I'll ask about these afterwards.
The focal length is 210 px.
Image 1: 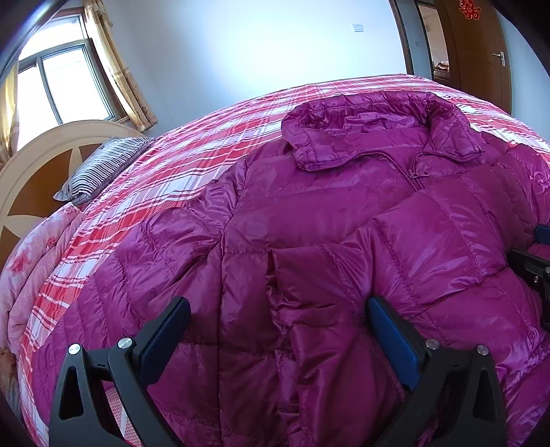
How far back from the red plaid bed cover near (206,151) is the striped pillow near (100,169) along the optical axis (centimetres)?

31.0 centimetres

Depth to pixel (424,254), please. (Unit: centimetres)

9.8 centimetres

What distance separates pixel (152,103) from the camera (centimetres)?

156.8 centimetres

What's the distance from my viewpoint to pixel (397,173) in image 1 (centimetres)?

15.7 centimetres

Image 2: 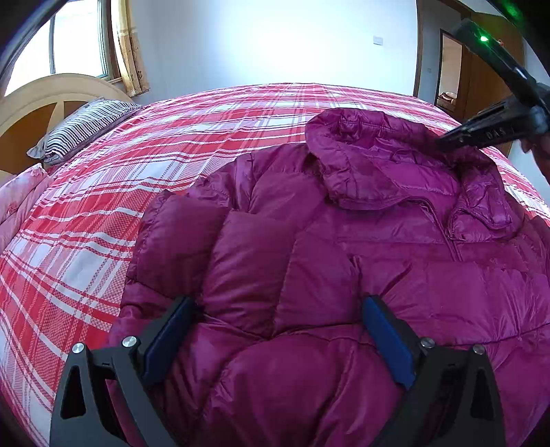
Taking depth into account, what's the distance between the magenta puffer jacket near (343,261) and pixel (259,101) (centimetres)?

55.6 centimetres

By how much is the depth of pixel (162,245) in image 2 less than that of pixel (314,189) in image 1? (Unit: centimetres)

5.8 centimetres

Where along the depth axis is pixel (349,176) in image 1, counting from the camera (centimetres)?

16.9 centimetres

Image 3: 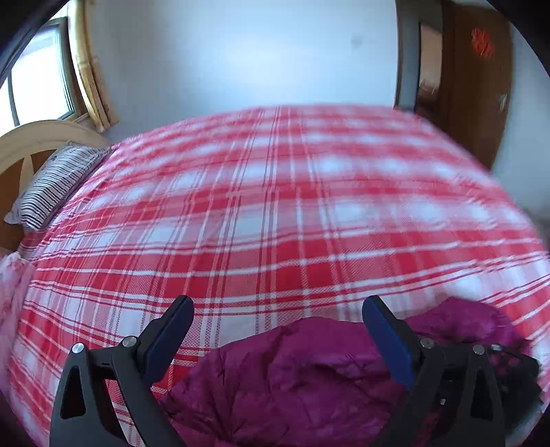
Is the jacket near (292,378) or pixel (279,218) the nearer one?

the jacket near (292,378)

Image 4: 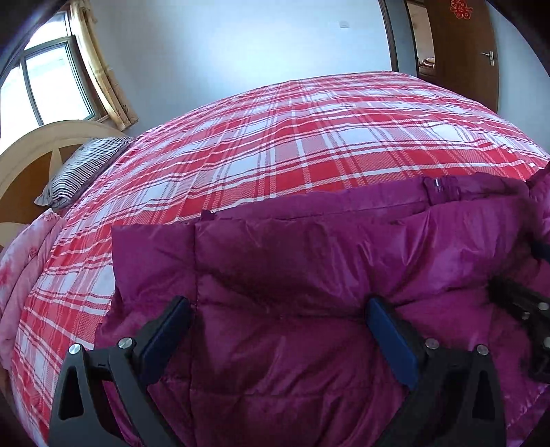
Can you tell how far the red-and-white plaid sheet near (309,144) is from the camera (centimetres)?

26.7 centimetres

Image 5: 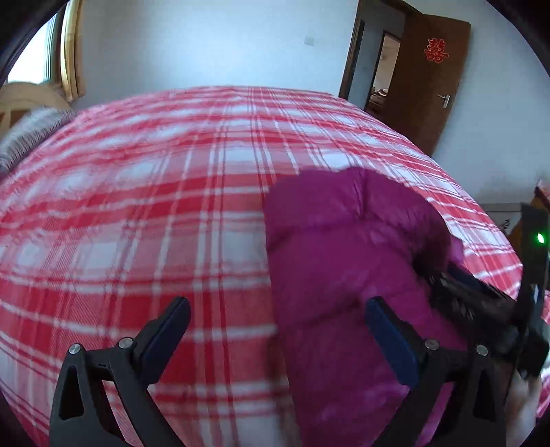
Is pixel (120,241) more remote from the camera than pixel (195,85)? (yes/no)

no

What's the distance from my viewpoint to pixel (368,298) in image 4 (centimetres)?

9.9 centimetres

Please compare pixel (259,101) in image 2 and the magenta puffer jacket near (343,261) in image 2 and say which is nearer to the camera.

the magenta puffer jacket near (343,261) in image 2

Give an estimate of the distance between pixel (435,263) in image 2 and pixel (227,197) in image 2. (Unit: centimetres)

15.4 centimetres

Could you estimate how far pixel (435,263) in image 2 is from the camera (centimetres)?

10.6 centimetres

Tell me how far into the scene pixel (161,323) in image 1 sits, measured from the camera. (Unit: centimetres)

8.0 centimetres

